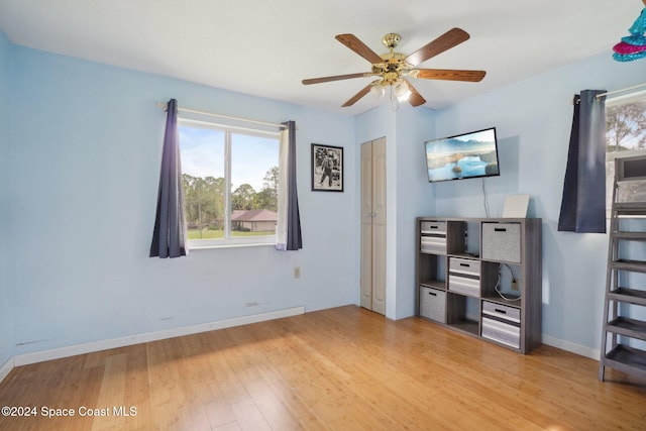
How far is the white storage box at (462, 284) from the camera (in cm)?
302.7
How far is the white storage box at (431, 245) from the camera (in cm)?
335.4
